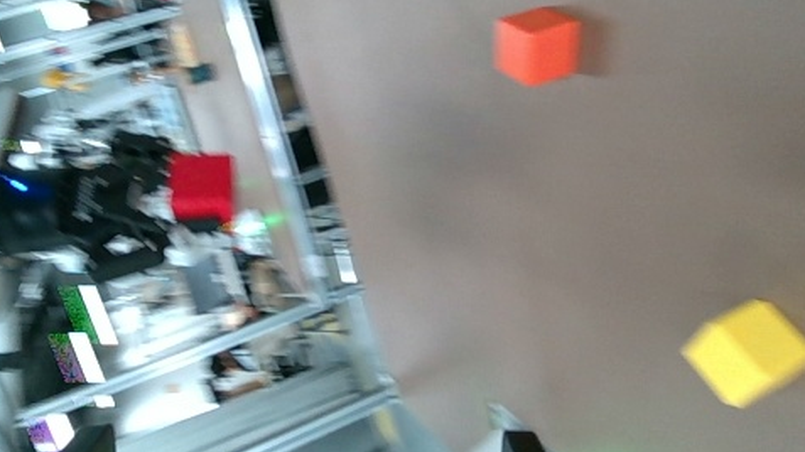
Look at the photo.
Q: If I tell the robot to shift its gripper rightward in the camera frame, will that help it reach the yellow cube near (748,353)?
A: yes
Q: Suppose someone mistakenly exchanged the positions of the red block near (196,186) and the yellow cube near (748,353). Would the yellow cube near (748,353) end up on the left or right of the red block near (196,186) from this camera's view?
A: left
Q: In pixel coordinates where y counts downward from the top row, which of the yellow cube near (748,353) or the red block near (196,186) has the smaller y value?
A: the red block
